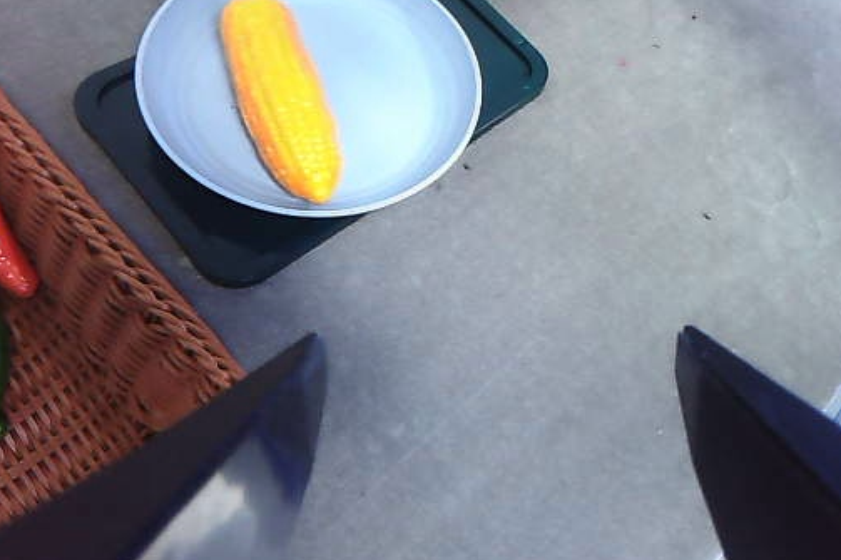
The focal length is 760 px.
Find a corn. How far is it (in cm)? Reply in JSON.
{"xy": [278, 86], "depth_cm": 44.7}
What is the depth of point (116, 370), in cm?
36.2
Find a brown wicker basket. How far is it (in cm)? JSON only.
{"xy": [114, 353], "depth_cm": 35.7}
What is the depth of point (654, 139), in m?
0.55
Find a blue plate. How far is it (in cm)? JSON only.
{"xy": [397, 61], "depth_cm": 51.9}
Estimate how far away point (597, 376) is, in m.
0.44
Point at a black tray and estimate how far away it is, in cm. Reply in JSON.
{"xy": [236, 244], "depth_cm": 42.2}
